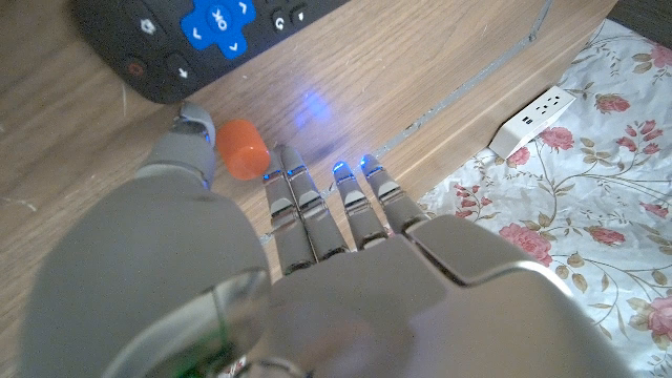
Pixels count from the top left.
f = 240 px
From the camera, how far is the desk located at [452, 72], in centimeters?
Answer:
23.9 cm
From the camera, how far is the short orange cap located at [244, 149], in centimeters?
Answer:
13.5 cm
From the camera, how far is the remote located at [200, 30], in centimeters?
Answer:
8.9 cm
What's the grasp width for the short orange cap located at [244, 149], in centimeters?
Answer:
2.4 cm
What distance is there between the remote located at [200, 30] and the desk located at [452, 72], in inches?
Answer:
9.3 in
